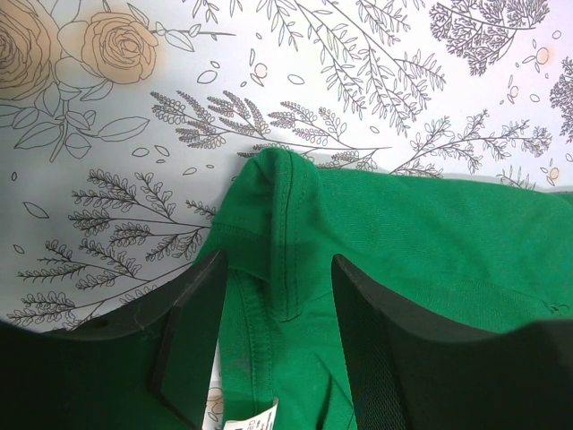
<question>the depth at the green fabric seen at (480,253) in centimetres?</question>
<answer>20.1 centimeters</answer>
<question>the depth at the white label in centimetres?</question>
<answer>17.7 centimeters</answer>
<question>Which way should I jog the tool to line it up with the green fabric, left or right?</question>
<answer>right</answer>
<question>Which way is the white label from the fingertips, left or right, and how far in centimetres?</question>
<answer>0.5 centimeters to the left</answer>
